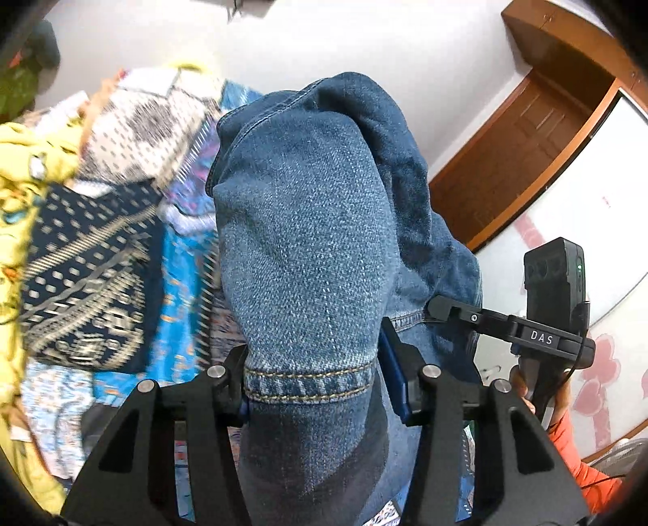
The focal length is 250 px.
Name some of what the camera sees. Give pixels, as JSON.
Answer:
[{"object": "wooden door", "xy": [535, 134]}]

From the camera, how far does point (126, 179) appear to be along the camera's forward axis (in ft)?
1.043

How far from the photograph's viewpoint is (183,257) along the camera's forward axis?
289mm

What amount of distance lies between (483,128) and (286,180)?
232.7 cm

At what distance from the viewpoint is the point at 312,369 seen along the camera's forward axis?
0.075m

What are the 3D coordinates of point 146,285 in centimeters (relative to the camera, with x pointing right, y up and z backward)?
(-21.5, -3.0, -24.4)

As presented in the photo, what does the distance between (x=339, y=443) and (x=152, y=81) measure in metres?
0.647

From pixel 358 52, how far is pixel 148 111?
126.6 centimetres

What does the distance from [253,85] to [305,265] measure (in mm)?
1421

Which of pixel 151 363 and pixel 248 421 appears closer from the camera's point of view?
pixel 248 421

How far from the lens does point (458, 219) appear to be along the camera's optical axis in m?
1.857

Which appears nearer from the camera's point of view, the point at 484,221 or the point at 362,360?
the point at 362,360

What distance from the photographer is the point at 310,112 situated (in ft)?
0.385

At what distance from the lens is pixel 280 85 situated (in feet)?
3.689

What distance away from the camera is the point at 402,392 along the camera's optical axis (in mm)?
72

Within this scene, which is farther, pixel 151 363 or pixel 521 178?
pixel 521 178

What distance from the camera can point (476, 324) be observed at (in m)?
0.160

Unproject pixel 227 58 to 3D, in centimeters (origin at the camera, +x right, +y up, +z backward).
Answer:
(-48.9, 102.3, -87.3)
